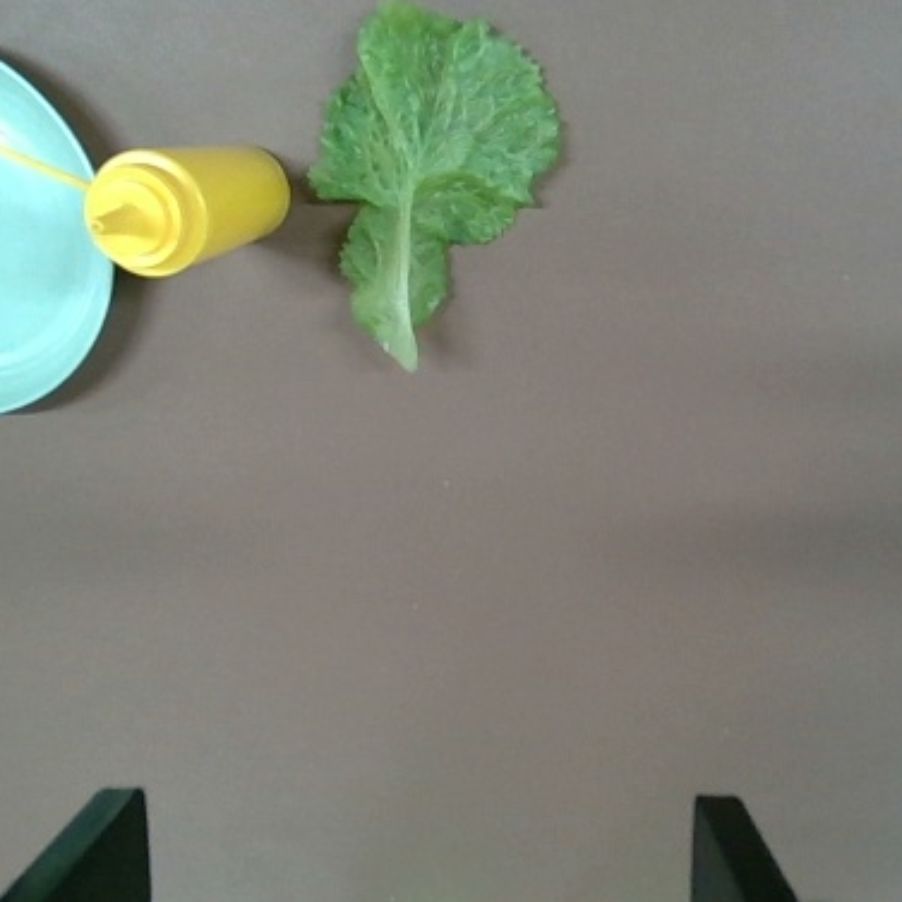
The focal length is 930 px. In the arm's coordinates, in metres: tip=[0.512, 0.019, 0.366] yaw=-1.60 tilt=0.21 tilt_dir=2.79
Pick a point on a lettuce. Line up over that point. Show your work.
Lettuce: pixel (440, 137)
Spot straight below the gripper: (509, 376)
Error right in the image ≈ -0.033 m
Error up in the image ≈ 0.124 m
Image right, in the arm's axes = (cos(yaw), sin(yaw)) = (cos(-1.60), sin(-1.60)) = (-0.029, -1.000)
Image up, in the arm's axes = (-sin(yaw), cos(yaw)) = (1.000, -0.029)
Move = error right × image right + error up × image up = -0.033 × (-0.029, -1.000) + 0.124 × (1.000, -0.029) = (0.125, 0.029) m
Goal = tip + move = (0.512, 0.019) + (0.125, 0.029) = (0.637, 0.048) m
Distance to move = √(0.125² + 0.029²) = 0.128 m
Lined up already (within 0.02 m)? 0.128 ≥ 0.02, so no
